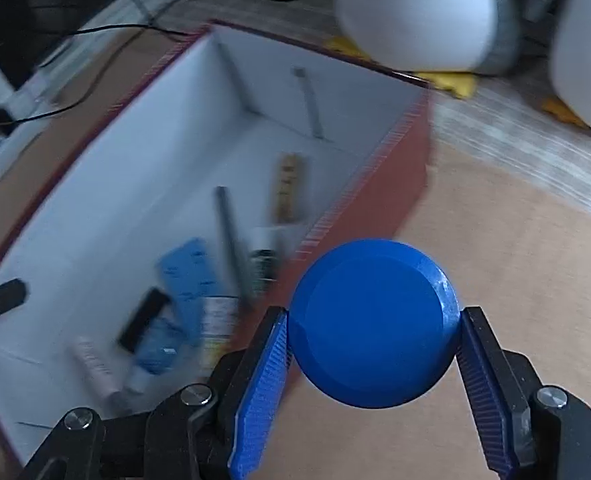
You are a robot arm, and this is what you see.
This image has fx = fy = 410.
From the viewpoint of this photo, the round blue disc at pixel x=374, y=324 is 4.3 inches away.
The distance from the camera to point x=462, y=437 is 8.3 inches.
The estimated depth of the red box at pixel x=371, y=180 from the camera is 7.5 inches.
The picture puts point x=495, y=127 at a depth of 11.8 inches.
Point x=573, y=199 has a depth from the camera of 10.1 inches.
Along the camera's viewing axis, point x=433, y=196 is 11.2 inches out.
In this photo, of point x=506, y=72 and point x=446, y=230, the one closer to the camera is point x=446, y=230.
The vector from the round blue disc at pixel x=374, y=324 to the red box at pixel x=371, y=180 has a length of 3.9 inches.
